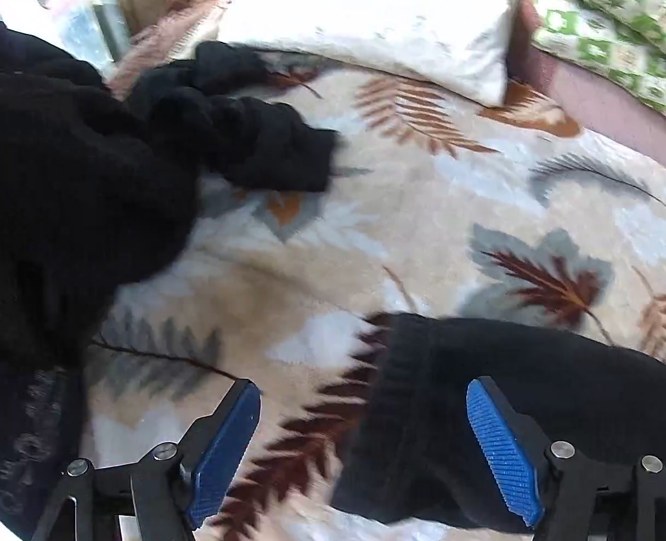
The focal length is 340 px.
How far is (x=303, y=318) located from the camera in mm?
267

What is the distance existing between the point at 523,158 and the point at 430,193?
0.165m

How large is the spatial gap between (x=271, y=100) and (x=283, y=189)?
0.616ft

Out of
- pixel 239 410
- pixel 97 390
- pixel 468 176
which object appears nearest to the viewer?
pixel 239 410

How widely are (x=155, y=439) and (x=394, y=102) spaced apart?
0.469 meters

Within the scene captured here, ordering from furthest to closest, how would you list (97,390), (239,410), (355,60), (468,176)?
(355,60), (468,176), (97,390), (239,410)

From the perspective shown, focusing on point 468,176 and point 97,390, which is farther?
point 468,176

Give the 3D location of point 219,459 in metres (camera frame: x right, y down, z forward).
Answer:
(-0.031, 0.049, 0.076)

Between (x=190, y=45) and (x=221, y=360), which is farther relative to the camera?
(x=190, y=45)

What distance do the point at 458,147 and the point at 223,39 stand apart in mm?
408

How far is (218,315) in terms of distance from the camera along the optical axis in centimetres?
26.8

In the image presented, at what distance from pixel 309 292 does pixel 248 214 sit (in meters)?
0.104

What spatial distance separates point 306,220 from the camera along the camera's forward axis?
0.313 m

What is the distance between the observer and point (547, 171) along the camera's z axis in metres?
0.366

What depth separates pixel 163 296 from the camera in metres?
0.279

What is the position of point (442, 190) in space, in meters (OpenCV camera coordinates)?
(0.115, -0.087, 0.342)

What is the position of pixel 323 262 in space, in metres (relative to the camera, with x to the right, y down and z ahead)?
(-0.008, -0.007, 0.291)

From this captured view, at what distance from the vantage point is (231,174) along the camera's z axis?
327mm

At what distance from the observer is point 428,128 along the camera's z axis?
393 mm

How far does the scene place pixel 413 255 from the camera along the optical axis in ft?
0.982

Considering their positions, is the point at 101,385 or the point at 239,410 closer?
the point at 239,410

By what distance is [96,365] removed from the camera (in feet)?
0.828

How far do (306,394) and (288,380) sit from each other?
0.017 metres
